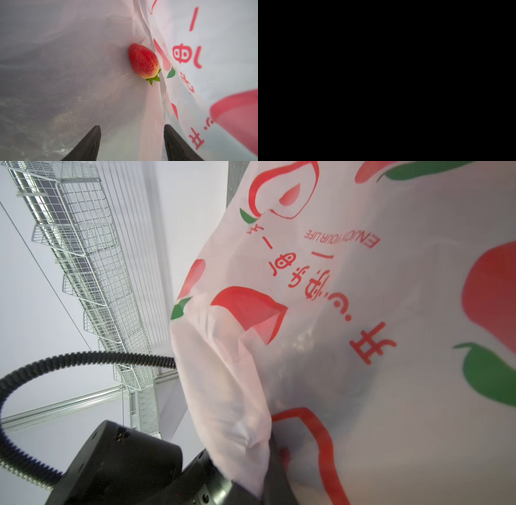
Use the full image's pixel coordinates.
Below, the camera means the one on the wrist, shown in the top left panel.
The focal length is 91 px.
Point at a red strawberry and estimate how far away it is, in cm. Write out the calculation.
Location: (143, 61)
Edges: (133, 68), (157, 57)
Apparent size = √((157 - 133)² + (68 - 57)²) = 26 px
Real size ≈ 4.7 cm
Distance from the camera = focal length · real size / apparent size = 91 · 4.7 / 26 = 16.4 cm
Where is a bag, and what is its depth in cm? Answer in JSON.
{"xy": [83, 70], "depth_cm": 12.5}
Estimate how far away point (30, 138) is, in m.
0.10
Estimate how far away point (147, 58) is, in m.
0.16
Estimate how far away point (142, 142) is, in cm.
23.4
